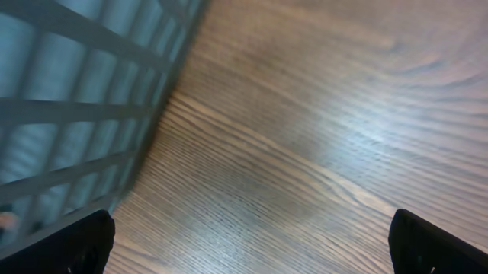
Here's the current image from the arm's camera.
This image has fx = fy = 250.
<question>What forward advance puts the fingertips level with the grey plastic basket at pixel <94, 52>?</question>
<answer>4.6 centimetres forward.</answer>
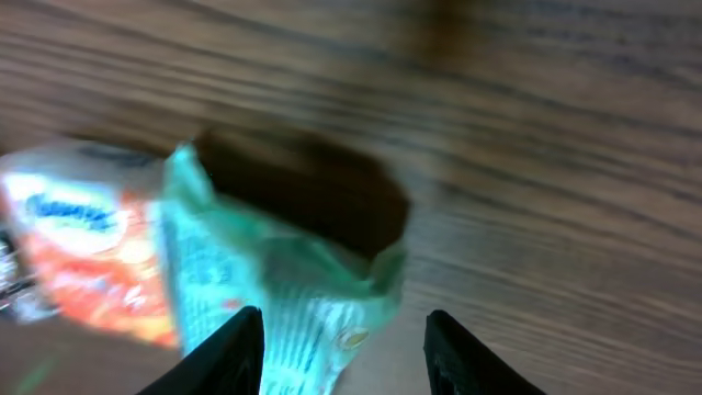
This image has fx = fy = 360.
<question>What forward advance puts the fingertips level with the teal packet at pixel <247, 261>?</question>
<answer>1.0 centimetres forward.</answer>
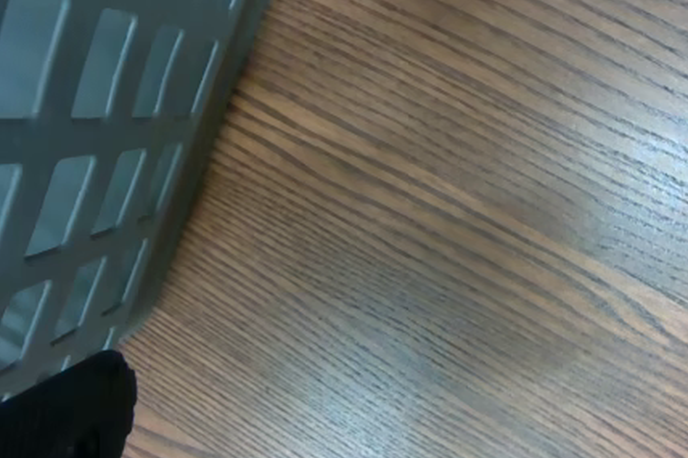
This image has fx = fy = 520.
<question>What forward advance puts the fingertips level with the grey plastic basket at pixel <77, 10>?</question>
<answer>4.4 centimetres forward.</answer>
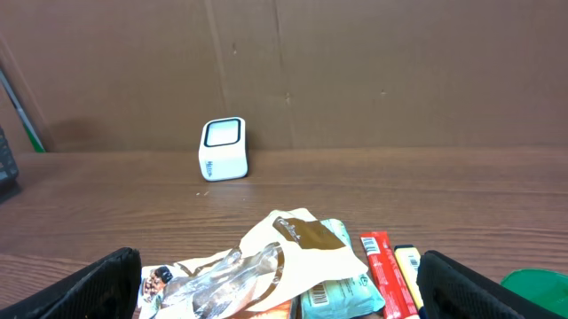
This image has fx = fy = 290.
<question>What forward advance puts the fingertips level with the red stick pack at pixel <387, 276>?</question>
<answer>14.9 centimetres forward.</answer>
